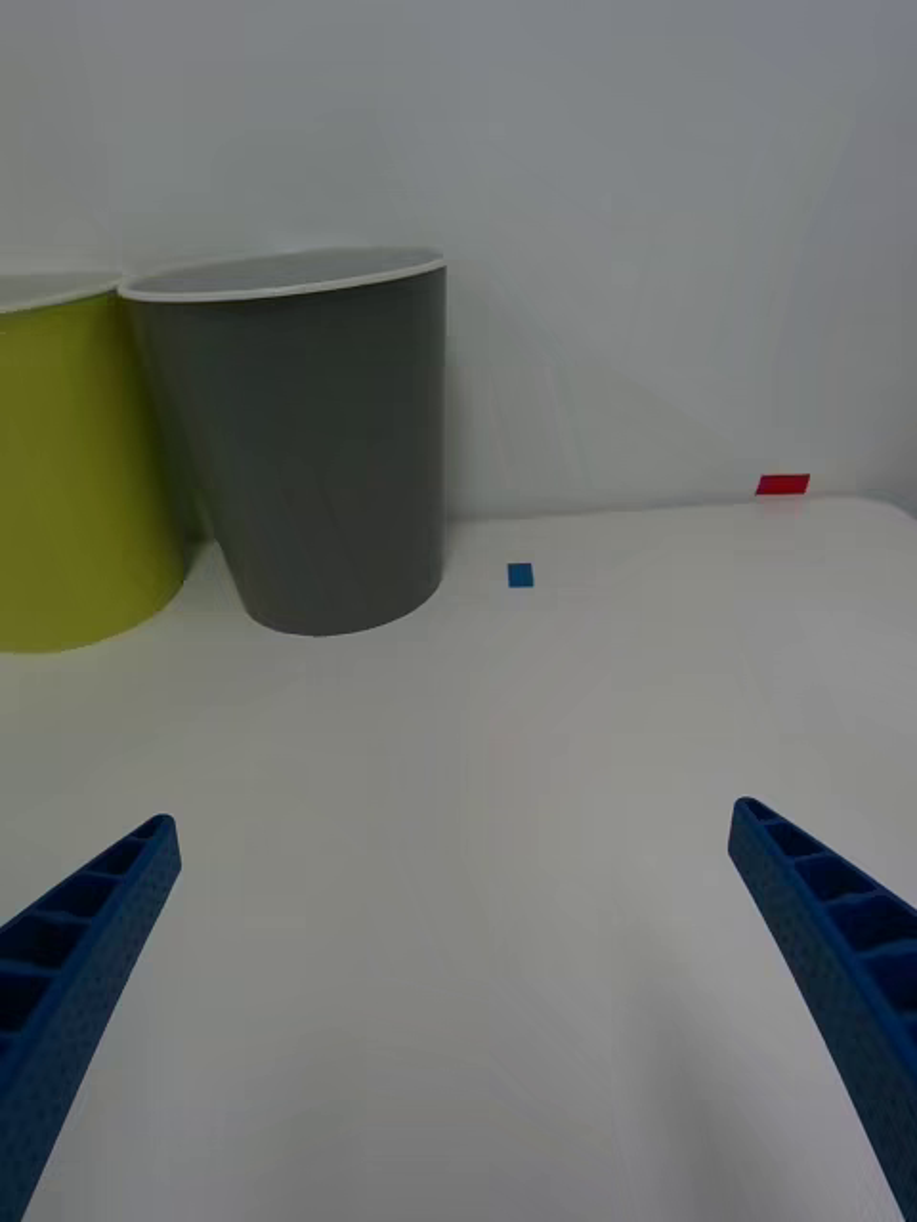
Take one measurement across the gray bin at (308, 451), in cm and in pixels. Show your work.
Real size ≈ 29.4 cm
Opposite edges: (280, 254), (313, 634)
Size in the image = √((313 − 280)² + (634 − 254)²) = 381 px
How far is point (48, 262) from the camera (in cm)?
59.9
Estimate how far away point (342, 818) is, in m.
0.39
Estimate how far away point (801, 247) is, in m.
0.53
